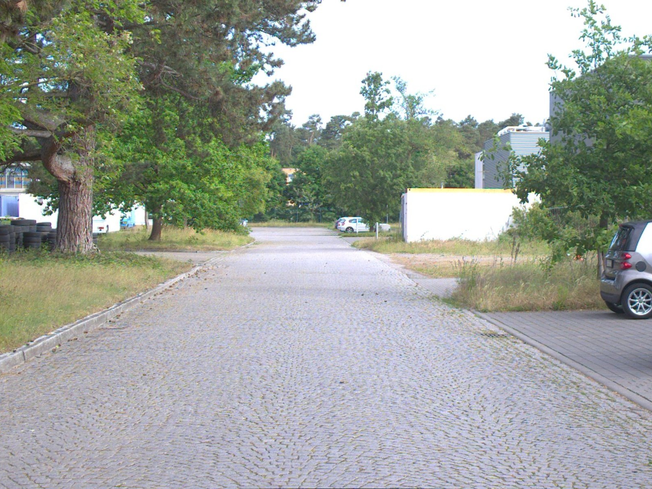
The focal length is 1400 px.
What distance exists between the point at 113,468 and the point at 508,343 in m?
10.0

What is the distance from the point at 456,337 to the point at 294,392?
22.1ft

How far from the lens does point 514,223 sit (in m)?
63.0

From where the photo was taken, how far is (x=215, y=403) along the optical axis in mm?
11379

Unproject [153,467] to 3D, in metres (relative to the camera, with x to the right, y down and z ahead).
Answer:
(-1.04, 1.35, 8.50)

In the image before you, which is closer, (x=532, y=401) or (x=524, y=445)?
(x=524, y=445)

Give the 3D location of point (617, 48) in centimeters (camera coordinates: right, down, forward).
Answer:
(547, -365, 2608)

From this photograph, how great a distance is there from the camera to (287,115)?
44346 mm

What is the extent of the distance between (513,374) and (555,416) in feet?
9.66

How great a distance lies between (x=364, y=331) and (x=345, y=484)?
10947 mm

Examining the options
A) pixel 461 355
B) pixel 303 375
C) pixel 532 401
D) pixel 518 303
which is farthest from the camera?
pixel 518 303

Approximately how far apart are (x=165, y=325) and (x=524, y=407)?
9492 mm

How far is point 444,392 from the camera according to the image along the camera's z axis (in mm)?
12329

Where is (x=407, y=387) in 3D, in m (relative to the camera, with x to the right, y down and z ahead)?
(0.73, 1.27, 12.51)

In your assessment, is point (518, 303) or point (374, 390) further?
point (518, 303)

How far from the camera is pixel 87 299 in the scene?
21.8m

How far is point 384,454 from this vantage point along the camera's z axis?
8963mm

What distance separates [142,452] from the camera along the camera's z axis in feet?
29.5

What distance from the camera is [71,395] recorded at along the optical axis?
12054 mm

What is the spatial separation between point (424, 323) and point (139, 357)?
6.56m

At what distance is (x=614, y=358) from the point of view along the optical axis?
53.5 ft

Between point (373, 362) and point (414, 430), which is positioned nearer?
point (414, 430)

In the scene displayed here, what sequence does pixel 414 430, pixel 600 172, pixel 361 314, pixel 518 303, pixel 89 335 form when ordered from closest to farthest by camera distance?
pixel 414 430, pixel 89 335, pixel 361 314, pixel 518 303, pixel 600 172
